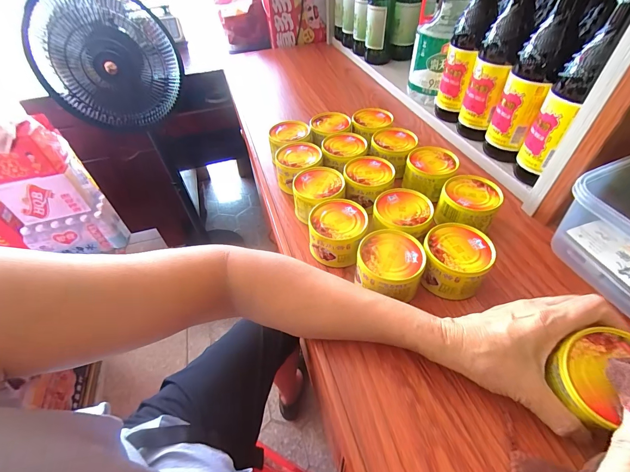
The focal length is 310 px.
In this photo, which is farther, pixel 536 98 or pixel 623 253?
pixel 536 98

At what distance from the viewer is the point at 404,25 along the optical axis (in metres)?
0.799

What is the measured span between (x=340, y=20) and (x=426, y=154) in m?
0.789

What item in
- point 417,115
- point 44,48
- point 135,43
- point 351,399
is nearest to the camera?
point 351,399

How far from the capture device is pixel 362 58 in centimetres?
86.5

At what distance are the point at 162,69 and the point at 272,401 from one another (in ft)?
3.571

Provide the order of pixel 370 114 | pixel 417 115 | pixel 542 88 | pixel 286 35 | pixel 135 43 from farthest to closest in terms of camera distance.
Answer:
pixel 286 35 > pixel 135 43 > pixel 417 115 > pixel 370 114 > pixel 542 88

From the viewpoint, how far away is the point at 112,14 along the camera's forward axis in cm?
77.4

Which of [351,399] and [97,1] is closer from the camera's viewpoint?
[351,399]

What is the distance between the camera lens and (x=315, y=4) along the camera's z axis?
1.099 m

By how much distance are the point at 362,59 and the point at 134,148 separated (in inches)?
35.89

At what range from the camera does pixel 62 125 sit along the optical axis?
3.714 ft

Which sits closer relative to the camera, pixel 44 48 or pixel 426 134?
pixel 426 134

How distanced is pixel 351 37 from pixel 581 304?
975 millimetres

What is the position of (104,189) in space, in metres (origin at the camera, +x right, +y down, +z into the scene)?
(-0.918, -0.203, 1.337)

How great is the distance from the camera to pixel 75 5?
2.434ft

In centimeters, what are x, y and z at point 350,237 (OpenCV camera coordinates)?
(4.0, 0.2, 34.4)

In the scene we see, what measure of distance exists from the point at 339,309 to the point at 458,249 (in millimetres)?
153

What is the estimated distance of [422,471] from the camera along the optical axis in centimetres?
24.2

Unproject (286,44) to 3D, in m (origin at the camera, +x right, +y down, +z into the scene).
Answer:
(-0.109, -0.728, 1.166)

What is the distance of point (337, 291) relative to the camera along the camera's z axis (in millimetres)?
286

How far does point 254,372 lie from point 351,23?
3.244ft

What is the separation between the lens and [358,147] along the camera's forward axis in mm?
475
